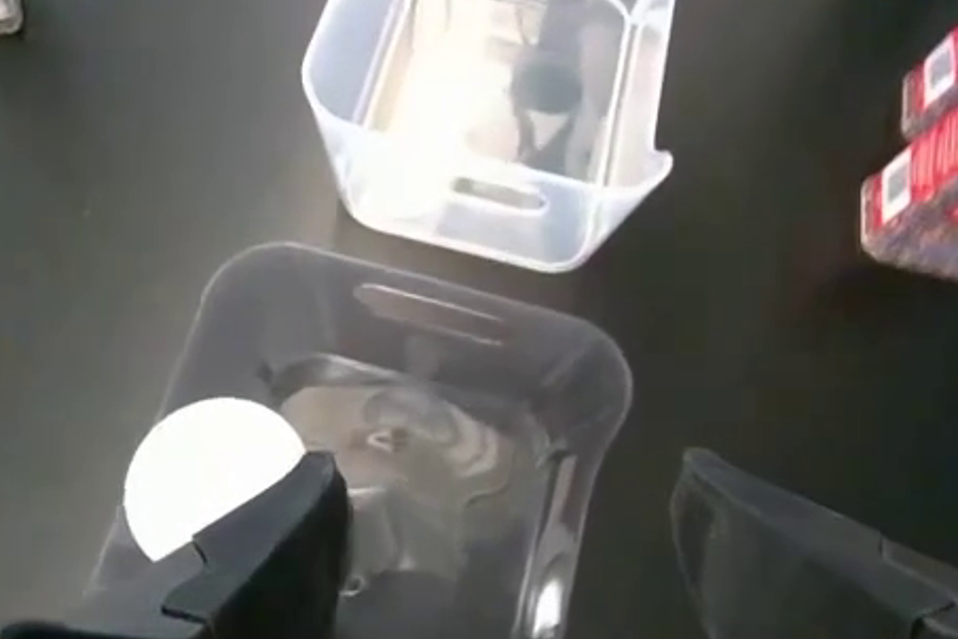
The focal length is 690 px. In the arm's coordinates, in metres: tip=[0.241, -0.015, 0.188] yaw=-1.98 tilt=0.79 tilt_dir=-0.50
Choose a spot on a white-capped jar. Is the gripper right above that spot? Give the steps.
White-capped jar: pixel (212, 472)
Going straight down, the gripper lands at: (426, 610)
Error right in the picture ≈ -0.063 m
Error up in the picture ≈ 0.020 m
Picture right, in the arm's axes = (cos(yaw), sin(yaw)) = (cos(-1.98), sin(-1.98)) = (-0.398, -0.917)
Picture up, in the arm's axes = (-sin(yaw), cos(yaw)) = (0.917, -0.398)
Move = error right × picture right + error up × picture up = -0.063 × (-0.398, -0.917) + 0.020 × (0.917, -0.398) = (0.043, 0.050) m
New position = tip + move = (0.241, -0.015) + (0.043, 0.050) = (0.284, 0.035) m
Length of the move = √(0.043² + 0.050²) = 0.066 m
Lined up (within 0.02 m)? 0.066 ≥ 0.02, so no
